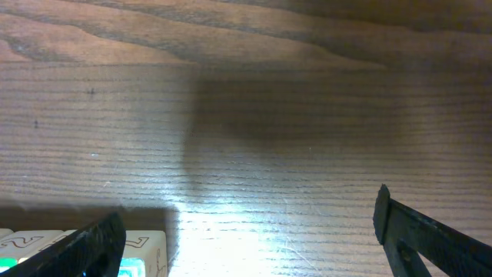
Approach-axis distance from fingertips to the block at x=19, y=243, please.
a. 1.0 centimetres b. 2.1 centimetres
b

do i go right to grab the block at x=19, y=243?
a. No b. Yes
a

